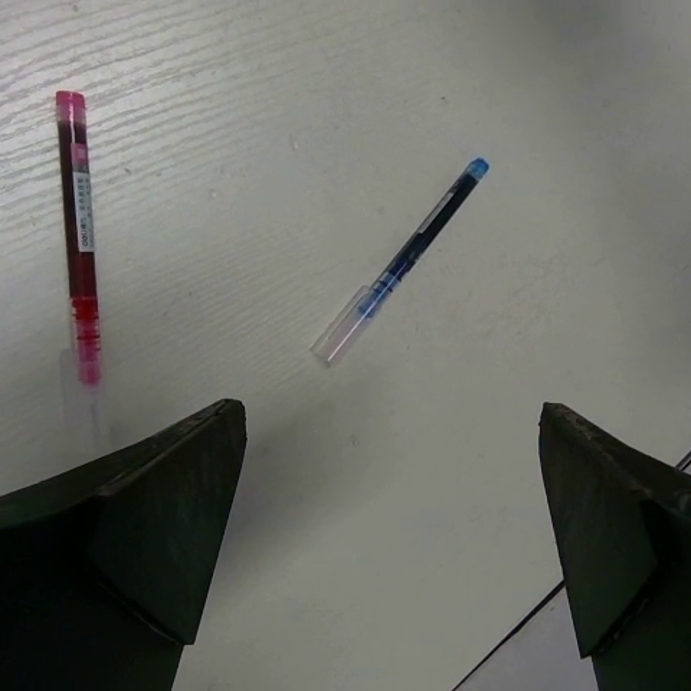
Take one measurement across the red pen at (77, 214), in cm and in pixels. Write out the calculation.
True size ≈ 11.3 cm
Endpoints: (69, 92), (89, 386)
Size in the image = √((89 − 69)² + (386 − 92)²) = 295 px
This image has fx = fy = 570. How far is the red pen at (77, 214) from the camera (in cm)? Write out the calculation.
Distance from the camera = focal length × true size ÷ size in the image = 570 × 11.3 ÷ 295 = 21.8 cm
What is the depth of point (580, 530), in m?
0.110
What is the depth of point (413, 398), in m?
0.321
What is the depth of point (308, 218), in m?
0.271
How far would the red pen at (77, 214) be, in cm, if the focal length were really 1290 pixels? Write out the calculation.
Distance from the camera = focal length × true size ÷ size in the image = 1290 × 11.3 ÷ 295 = 49.4 cm
